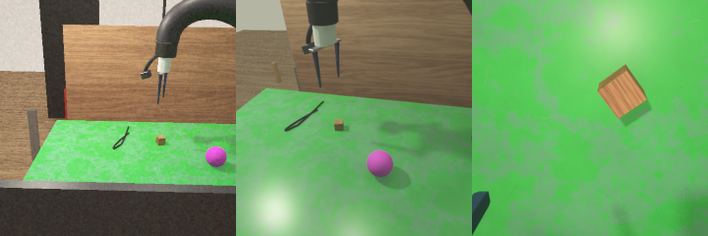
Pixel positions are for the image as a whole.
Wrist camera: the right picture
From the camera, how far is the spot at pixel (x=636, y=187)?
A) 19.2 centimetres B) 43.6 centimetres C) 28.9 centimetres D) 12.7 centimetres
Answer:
C
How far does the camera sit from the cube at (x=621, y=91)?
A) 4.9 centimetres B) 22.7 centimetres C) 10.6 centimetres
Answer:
B
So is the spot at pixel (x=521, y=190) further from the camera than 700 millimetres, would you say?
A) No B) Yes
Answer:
A
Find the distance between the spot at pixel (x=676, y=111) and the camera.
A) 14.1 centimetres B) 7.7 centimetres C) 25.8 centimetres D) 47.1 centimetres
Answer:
C
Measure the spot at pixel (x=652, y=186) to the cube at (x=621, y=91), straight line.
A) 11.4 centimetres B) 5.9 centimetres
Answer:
A
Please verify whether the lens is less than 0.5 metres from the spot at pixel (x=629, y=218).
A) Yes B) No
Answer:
A
